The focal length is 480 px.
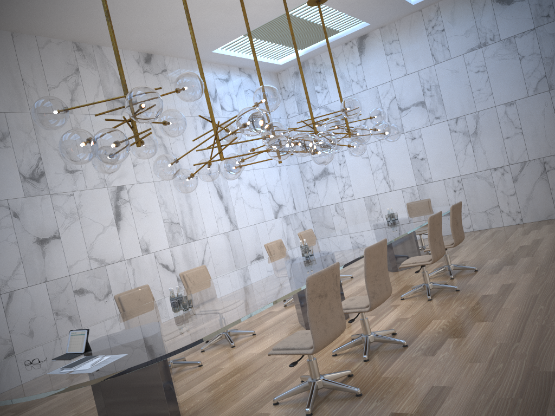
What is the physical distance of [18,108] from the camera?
7047 mm

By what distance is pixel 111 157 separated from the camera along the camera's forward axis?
354 centimetres

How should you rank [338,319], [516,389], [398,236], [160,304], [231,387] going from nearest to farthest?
1. [516,389]
2. [338,319]
3. [231,387]
4. [160,304]
5. [398,236]

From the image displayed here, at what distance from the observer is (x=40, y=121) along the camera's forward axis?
12.9 ft

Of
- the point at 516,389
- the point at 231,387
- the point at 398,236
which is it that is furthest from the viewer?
the point at 398,236

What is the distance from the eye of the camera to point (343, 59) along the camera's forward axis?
11.7m

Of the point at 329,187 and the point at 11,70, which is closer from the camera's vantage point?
the point at 11,70

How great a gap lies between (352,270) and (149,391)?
243 inches

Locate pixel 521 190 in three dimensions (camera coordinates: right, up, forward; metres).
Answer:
(5.03, 0.36, 9.90)

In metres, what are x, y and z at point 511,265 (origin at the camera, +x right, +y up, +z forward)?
(3.22, -0.79, 6.61)

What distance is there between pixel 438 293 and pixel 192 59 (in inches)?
279

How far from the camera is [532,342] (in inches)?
152

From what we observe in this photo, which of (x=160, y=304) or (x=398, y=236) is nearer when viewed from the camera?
(x=160, y=304)

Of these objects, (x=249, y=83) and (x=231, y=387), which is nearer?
(x=231, y=387)

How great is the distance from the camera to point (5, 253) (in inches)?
257

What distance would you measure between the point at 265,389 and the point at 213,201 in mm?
6143

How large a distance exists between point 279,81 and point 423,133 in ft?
13.7

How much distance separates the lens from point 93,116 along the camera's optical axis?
26.4ft

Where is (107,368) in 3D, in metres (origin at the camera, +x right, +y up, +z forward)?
(-1.01, -0.95, 2.85)

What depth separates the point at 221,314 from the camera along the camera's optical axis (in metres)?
3.66

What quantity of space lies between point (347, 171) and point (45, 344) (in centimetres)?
901

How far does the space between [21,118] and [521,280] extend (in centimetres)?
713

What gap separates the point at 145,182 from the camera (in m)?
8.68
